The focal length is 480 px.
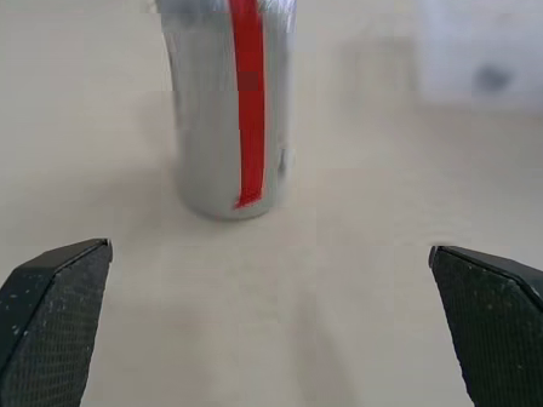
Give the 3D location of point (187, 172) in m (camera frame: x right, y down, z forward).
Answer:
(-0.037, -0.013, 0.208)

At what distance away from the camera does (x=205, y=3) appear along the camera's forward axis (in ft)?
0.508

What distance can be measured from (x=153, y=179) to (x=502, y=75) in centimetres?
21.7

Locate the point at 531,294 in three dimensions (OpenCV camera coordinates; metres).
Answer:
(0.039, 0.014, 0.074)

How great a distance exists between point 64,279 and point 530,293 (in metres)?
0.072

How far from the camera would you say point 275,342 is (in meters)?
0.169

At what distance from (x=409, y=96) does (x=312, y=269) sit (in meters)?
0.145

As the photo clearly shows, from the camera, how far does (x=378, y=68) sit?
0.312 meters

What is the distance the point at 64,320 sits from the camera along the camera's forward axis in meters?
0.072

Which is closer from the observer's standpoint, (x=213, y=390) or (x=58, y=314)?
(x=58, y=314)

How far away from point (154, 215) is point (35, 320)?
0.156 meters

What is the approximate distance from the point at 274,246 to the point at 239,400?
0.069 metres

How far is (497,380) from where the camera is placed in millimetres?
78

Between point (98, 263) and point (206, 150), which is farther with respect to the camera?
point (206, 150)

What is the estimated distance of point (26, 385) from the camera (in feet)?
0.195

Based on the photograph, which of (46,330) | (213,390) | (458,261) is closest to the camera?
(46,330)

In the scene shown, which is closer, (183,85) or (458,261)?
(458,261)

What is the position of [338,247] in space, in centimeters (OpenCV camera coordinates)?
(2.8, 1.9, 20.2)

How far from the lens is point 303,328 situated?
173mm

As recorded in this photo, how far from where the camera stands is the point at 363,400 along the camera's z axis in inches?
5.98

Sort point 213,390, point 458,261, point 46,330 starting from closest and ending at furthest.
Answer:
1. point 46,330
2. point 458,261
3. point 213,390

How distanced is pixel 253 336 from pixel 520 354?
0.362 feet

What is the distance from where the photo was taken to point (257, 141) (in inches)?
7.53
